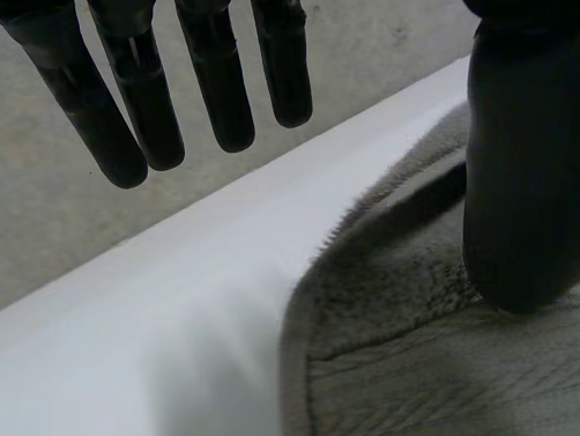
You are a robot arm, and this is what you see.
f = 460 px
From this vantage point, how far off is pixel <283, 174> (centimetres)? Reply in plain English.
Pixel <283, 174> has a depth from the camera of 52.6 centimeters.
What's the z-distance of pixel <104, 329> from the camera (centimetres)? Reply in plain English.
Seen from the camera, pixel <104, 329> lies at a depth of 33.9 centimeters.
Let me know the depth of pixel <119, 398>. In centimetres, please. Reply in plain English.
Seen from the camera, pixel <119, 398> lies at a depth of 24.6 centimeters.
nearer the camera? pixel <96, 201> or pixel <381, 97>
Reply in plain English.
In the depth comparison of pixel <96, 201> and pixel <381, 97>, the closer one is pixel <96, 201>.
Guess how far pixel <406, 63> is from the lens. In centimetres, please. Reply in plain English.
In this image, the depth of pixel <406, 63> is roughly 67.1 centimeters.
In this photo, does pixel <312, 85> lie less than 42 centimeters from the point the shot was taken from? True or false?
false
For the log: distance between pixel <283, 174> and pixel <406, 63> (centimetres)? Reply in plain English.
The vector from pixel <283, 174> to pixel <406, 63> has a length of 28.8 centimeters.
